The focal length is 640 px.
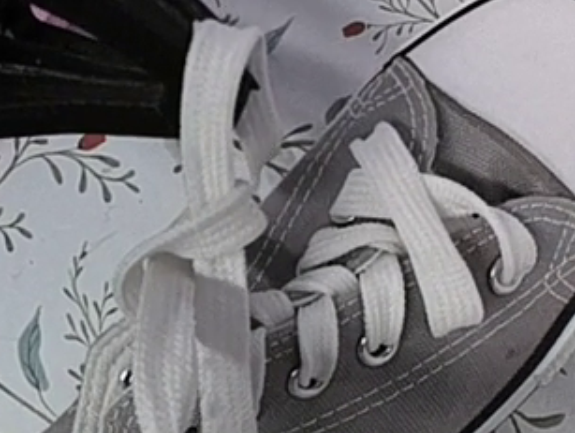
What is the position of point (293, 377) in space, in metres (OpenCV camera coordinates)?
(0.002, 0.032, 0.127)

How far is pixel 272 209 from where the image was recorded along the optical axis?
15.7 centimetres

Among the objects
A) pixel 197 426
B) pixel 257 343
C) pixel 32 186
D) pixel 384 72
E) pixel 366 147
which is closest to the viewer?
pixel 197 426

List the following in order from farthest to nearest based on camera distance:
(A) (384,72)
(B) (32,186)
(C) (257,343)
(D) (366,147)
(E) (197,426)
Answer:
(B) (32,186) > (A) (384,72) > (D) (366,147) > (C) (257,343) > (E) (197,426)

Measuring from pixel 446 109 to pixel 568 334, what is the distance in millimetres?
64

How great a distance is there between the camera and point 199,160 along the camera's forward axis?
109 mm

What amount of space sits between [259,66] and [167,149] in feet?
0.33

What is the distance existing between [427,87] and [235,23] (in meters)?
0.09

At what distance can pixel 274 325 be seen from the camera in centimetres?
12.5

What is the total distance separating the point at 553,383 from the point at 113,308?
13.6cm

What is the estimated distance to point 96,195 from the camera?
0.698 feet

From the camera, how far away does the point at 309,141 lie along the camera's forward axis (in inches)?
8.03

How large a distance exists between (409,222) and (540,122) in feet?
0.15

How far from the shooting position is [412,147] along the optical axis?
0.14 metres

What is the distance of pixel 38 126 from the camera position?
0.12 metres

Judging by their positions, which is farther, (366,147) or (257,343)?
(366,147)

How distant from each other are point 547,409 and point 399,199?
0.279ft

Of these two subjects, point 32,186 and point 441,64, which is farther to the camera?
point 32,186

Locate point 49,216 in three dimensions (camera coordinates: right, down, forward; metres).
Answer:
(-0.083, 0.001, 0.214)

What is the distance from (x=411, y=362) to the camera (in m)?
0.14

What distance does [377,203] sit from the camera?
135 millimetres

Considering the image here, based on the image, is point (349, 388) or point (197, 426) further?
point (349, 388)

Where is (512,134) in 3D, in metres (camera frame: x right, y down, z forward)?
(0.054, -0.018, 0.146)
